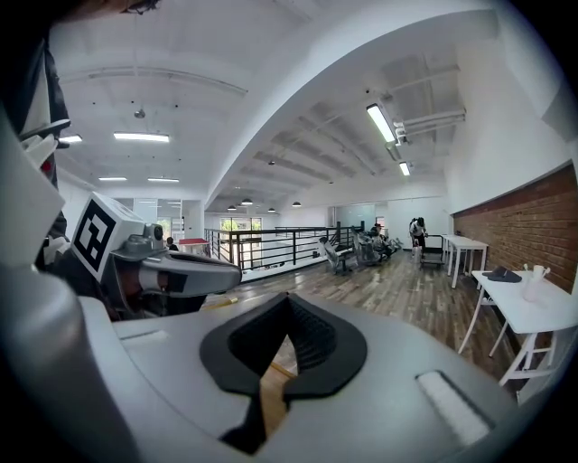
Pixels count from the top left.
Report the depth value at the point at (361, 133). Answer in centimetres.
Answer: About 284.7 centimetres.
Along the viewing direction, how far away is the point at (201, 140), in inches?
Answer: About 129.1 inches.
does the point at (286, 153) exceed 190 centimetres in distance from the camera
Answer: Yes.
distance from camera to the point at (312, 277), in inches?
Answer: About 108.3 inches.
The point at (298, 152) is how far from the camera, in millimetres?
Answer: About 3862 millimetres.
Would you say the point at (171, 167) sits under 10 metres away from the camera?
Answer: Yes.
